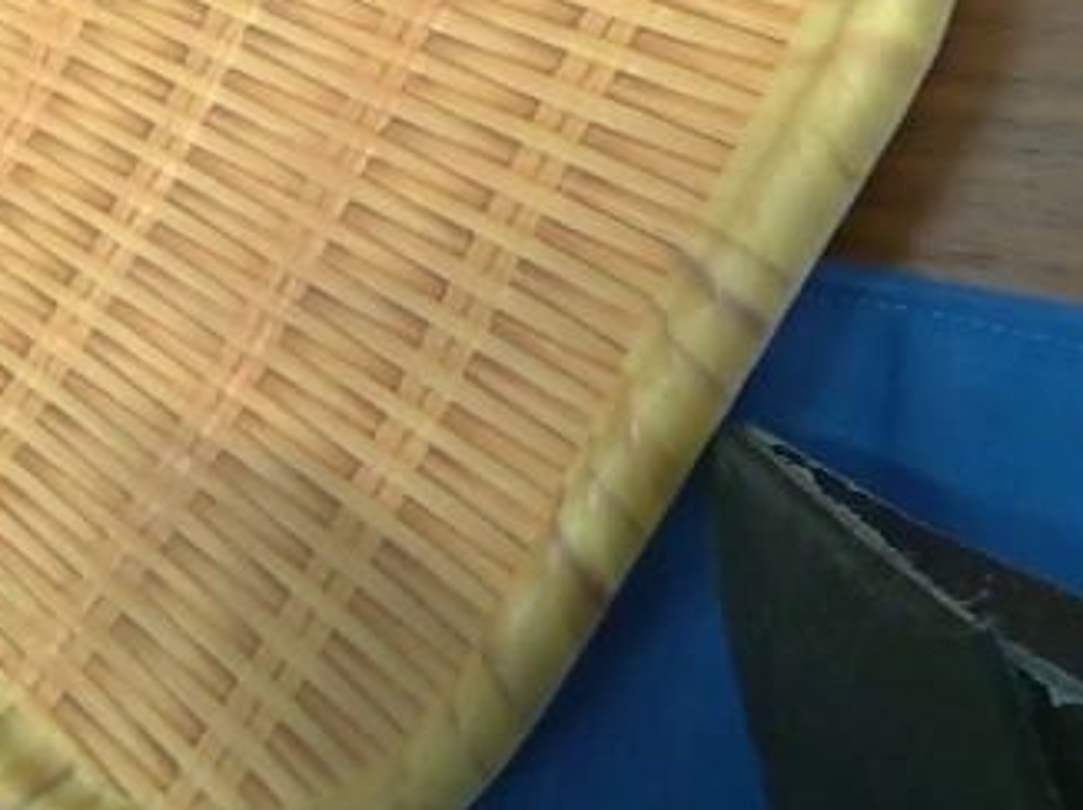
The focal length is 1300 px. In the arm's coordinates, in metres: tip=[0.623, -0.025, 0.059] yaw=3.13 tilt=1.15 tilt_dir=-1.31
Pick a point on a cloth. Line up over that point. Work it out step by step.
Cloth: pixel (1041, 529)
Going straight down, the gripper lands at: (417, 463)
Error right in the picture ≈ 0.072 m
Error up in the picture ≈ -0.008 m
Picture right, in the arm's axes = (cos(yaw), sin(yaw)) = (cos(3.13), sin(3.13)) = (-1.000, 0.012)
Picture up, in the arm's axes = (-sin(yaw), cos(yaw)) = (-0.012, -1.000)
Move = error right * picture right + error up * picture up = 0.072 * (-1.000, 0.012) + (-0.008) * (-0.012, -1.000) = (-0.072, 0.009) m
New position = tip + move = (0.623, -0.025) + (-0.072, 0.009) = (0.551, -0.016) m
Distance to move = sqrt((-0.072)^2 + 0.009^2) = 0.073 m
Lined up before moving (within 0.02 m)? 0.073 >= 0.02, so no
